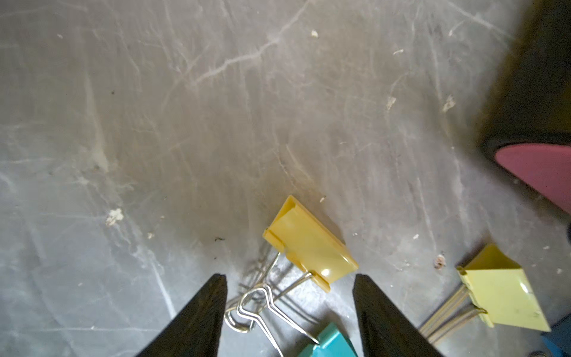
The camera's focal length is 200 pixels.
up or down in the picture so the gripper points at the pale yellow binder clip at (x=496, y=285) down
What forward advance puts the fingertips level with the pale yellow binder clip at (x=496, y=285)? 2.7 centimeters
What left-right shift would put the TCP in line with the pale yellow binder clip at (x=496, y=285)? right: 14.6 centimeters
